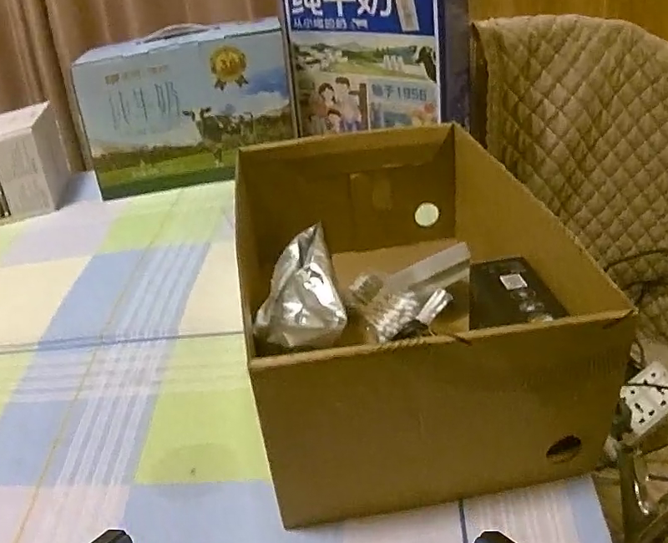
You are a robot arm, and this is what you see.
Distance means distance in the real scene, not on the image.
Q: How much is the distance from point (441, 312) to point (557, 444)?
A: 0.186 meters or so.
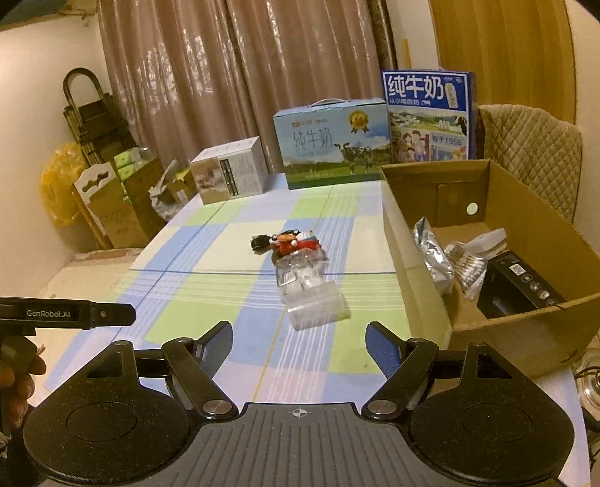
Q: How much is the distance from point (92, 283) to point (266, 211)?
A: 1.055 meters or so.
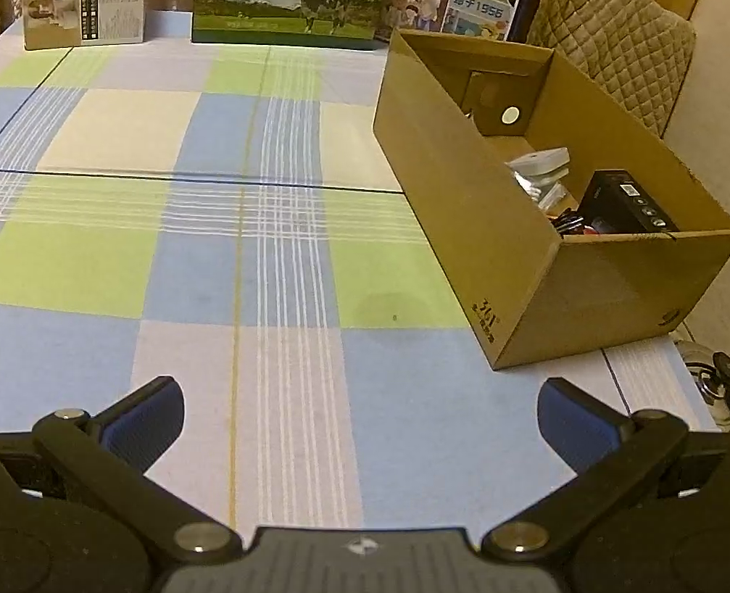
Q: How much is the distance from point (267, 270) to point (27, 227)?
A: 0.217 meters or so.
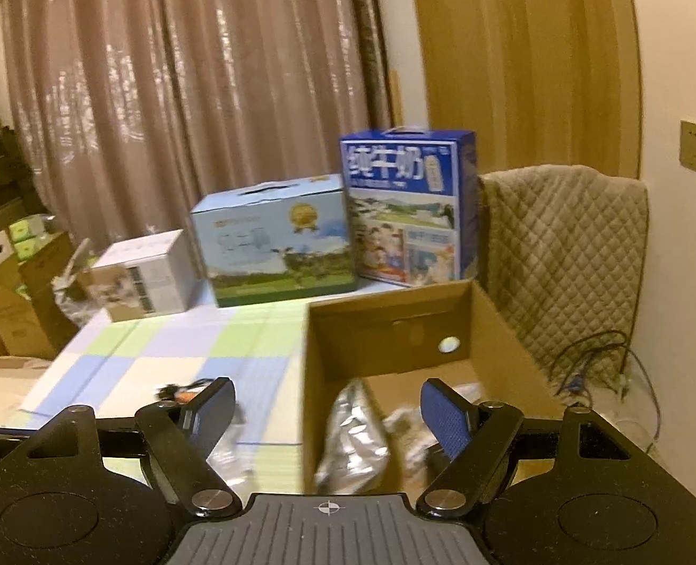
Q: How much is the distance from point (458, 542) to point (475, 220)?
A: 0.668 meters or so.
